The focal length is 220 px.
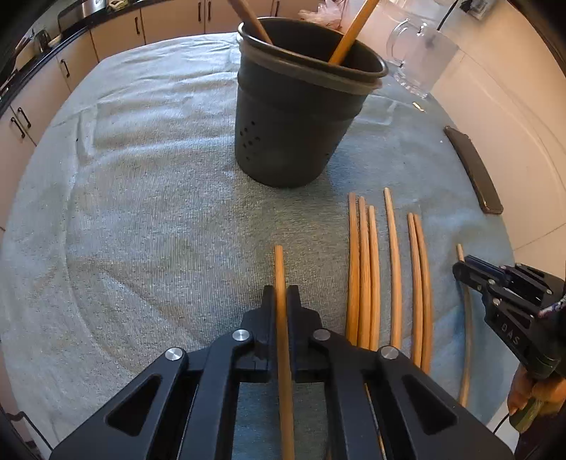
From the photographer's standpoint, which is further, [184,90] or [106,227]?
[184,90]

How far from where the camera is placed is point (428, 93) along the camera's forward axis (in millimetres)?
318

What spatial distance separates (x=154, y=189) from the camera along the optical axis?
13.8 centimetres

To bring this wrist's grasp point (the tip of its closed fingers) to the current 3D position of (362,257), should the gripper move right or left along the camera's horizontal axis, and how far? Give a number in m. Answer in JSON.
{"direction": "right", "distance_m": 0.057}

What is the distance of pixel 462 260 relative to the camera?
162 millimetres

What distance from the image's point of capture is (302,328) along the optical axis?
0.269ft

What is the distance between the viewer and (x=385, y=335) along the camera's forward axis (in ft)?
0.42

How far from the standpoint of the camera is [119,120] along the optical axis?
0.16m

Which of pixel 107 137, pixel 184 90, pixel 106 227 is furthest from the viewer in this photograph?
pixel 184 90

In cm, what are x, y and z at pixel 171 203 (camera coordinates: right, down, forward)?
(-7.7, -2.3, 13.7)

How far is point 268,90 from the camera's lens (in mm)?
84

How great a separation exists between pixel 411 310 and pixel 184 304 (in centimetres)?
16.1

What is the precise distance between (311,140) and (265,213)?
0.191 ft

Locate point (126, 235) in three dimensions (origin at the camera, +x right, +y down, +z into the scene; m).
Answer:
(-0.107, 0.000, 0.122)

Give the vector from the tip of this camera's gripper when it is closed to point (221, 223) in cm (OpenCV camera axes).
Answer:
(-3.9, -4.3, 0.8)

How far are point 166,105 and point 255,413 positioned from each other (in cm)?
27.0

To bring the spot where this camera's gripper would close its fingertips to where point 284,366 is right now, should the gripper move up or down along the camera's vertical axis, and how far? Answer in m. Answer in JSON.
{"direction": "down", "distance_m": 0.040}

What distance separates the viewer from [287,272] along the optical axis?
13.5 centimetres

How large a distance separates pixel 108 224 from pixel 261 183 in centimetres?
12.0

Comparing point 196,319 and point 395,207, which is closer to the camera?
point 196,319

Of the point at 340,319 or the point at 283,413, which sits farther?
the point at 340,319

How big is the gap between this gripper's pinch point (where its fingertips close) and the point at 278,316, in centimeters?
1.7

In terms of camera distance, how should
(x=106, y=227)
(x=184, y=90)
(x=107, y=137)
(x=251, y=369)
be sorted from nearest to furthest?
(x=251, y=369) < (x=106, y=227) < (x=107, y=137) < (x=184, y=90)

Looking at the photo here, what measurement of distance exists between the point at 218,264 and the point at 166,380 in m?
0.09

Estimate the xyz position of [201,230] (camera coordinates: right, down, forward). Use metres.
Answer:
(-0.052, -0.003, 0.134)

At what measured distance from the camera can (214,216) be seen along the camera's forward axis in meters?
0.14

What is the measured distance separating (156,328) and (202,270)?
0.05 meters
